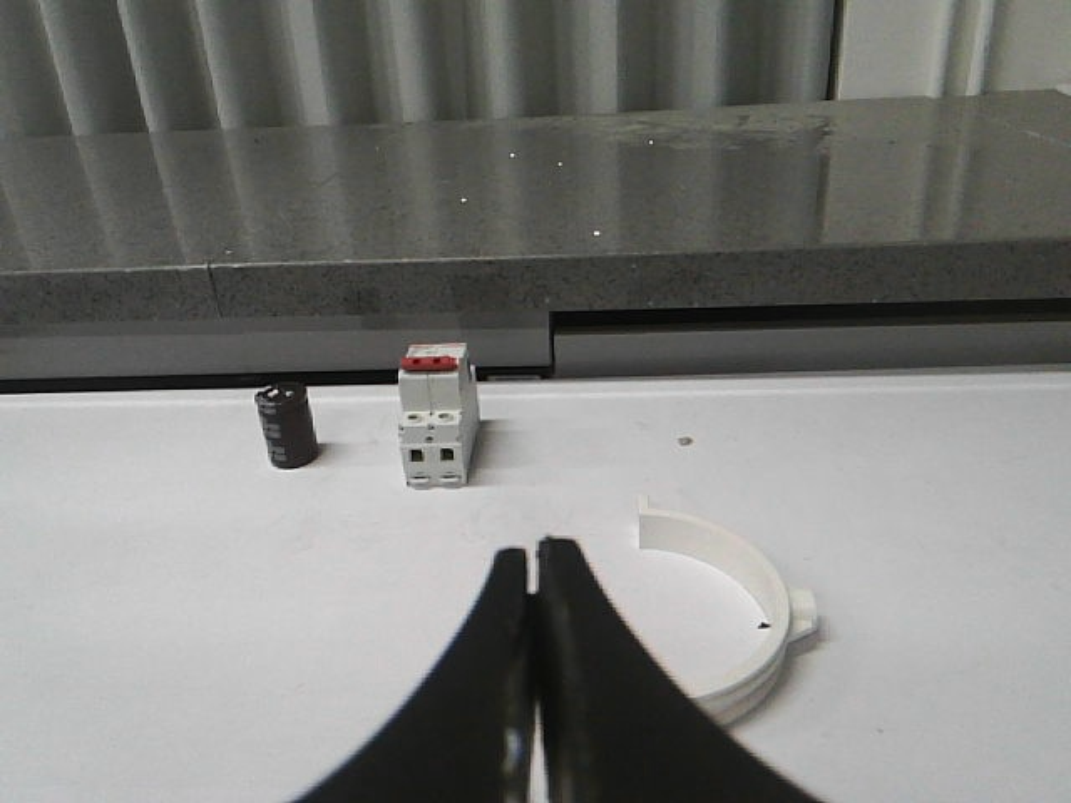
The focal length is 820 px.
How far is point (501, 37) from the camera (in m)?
1.007
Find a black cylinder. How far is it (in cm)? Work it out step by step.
Position in the image: (285, 410)
Opposite edges: (277, 383), (298, 466)
Size in pixels = √((298 − 277)² + (466 − 383)²) = 86 px
Real size ≈ 5.2 cm
Distance from the camera = focal length × real size ÷ size in pixels = 820 × 5.2 ÷ 86 = 49.6 cm
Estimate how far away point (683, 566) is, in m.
0.405
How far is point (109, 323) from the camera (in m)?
0.594
